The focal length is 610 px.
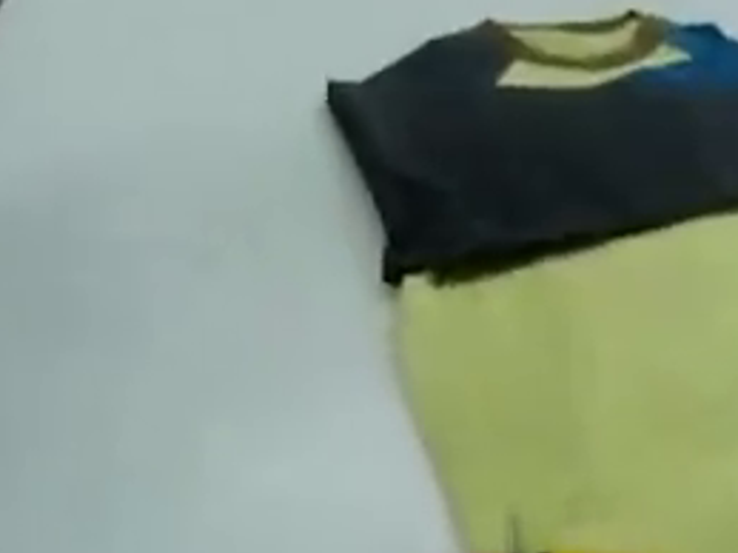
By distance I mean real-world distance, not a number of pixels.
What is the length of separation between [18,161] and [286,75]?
195 millimetres

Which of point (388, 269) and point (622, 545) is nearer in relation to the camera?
point (622, 545)

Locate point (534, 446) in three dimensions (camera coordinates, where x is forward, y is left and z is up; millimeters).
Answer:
(222, -62, -66)

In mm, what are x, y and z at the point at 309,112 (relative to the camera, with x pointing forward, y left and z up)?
(353, 38, 96)

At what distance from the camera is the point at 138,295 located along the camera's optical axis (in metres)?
0.28

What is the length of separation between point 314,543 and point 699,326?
0.19 metres

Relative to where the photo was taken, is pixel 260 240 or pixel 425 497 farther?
pixel 260 240

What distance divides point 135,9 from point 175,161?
22.5 cm

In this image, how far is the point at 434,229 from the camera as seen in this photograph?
0.922 feet

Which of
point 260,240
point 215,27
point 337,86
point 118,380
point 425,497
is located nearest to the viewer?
point 425,497

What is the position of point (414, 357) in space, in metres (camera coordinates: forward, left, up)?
(0.249, -0.018, -0.033)

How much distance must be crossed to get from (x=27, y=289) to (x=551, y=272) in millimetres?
274

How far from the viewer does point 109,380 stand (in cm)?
25.7

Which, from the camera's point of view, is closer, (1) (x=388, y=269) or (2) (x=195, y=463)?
(2) (x=195, y=463)

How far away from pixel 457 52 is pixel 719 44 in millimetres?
205

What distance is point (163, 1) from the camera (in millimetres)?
467

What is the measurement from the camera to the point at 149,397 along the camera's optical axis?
0.25 m

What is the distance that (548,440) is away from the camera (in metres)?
0.22

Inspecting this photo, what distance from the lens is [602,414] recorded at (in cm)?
22.6

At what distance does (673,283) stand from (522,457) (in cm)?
11.5

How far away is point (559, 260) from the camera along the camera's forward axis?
0.890 ft

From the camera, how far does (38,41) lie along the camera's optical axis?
1.506 ft

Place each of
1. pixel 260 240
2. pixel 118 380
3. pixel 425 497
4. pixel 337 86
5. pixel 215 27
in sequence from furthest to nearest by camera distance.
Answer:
pixel 215 27, pixel 337 86, pixel 260 240, pixel 118 380, pixel 425 497
